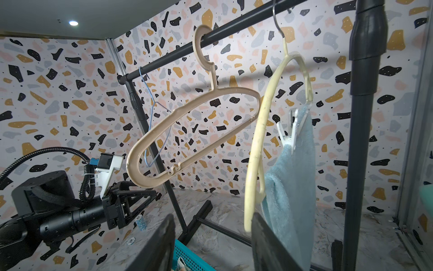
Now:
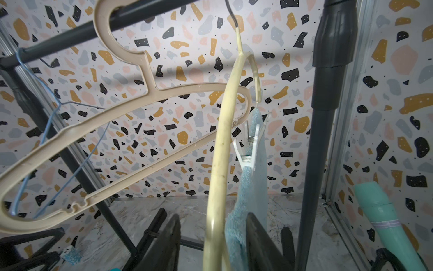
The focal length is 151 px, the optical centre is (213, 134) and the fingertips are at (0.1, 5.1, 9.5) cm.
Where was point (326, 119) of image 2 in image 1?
[365, 103]
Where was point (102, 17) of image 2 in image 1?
[197, 39]
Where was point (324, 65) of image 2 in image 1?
[358, 57]
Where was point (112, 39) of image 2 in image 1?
[201, 53]
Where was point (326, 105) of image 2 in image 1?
[363, 91]
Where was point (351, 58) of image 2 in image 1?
[382, 50]
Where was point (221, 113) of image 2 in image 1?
[265, 94]
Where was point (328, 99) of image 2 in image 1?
[365, 86]
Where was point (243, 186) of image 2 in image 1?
[282, 155]
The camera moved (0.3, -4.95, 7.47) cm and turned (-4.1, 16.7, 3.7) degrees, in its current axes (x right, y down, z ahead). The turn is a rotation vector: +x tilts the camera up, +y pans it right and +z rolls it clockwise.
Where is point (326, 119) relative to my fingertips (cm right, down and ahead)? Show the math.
Match in image 1: (365, 103)
Lens distortion: small
Without the rotation = (365, 103) rotated by (4.1, -16.7, -3.7) degrees = (295, 92)
Shift in x = 295 − 326 = -31 px
Pixels from centre = 295 − 213 = 82 px
Depth = (focal length × move right − pixels from centre × move ahead) / shift = (151 × 0.3 − 82 × 7.47) / (-31) = (45.3 − 612.54) / (-31) = -567.24 / (-31) = 18.3 cm
Right of the camera ≈ 13.8 cm
Down from the camera ≈ -1.7 cm
From the fingertips = (right, down, depth) − fingertips = (13.8, -1.7, 18.3) − (0.1, 5.1, 9.5) = (13.7, -6.8, 8.8) cm
Between the fingers? no
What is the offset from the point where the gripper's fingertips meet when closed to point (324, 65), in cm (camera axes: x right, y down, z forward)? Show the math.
Match in image 1: (358, 57)
Lens distortion: small
Without the rotation = (358, 57) rotated by (4.1, -16.7, -3.7) degrees = (289, 53)
Shift in x = 289 − 324 = -35 px
Pixels from centre = 289 − 213 = 76 px
Depth = (focal length × move right − pixels from centre × move ahead) / shift = (151 × 0.3 − 76 × 7.47) / (-35) = (45.3 − 567.72) / (-35) = -522.42 / (-35) = 14.9 cm
Right of the camera ≈ 11.0 cm
Down from the camera ≈ -6.4 cm
From the fingertips = (right, down, depth) − fingertips = (11.0, -6.4, 14.9) − (0.1, 5.1, 9.5) = (10.9, -11.5, 5.4) cm
Between the fingers? no
